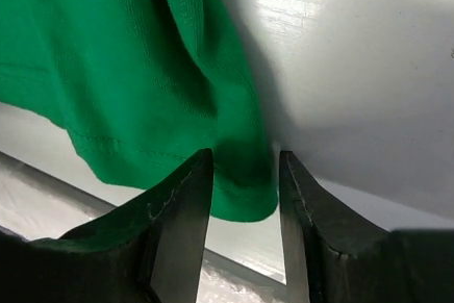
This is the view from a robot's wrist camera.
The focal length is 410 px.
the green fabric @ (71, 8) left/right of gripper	Left.
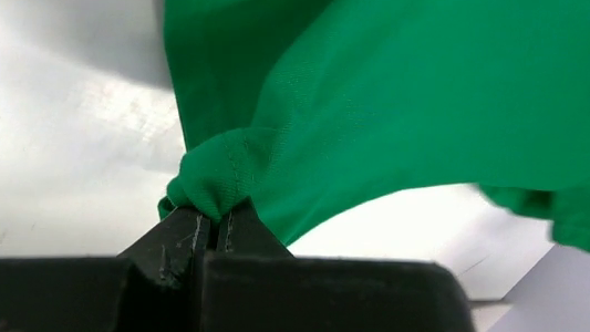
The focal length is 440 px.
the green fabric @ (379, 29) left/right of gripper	Right.
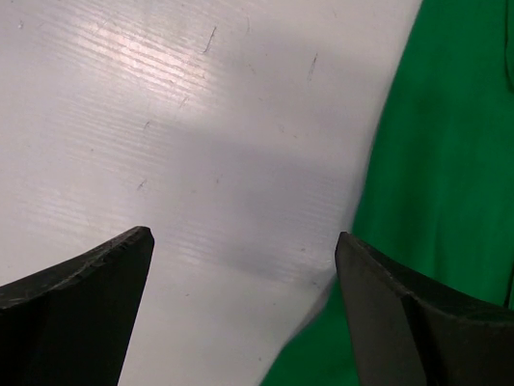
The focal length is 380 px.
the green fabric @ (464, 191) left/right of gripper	Right.
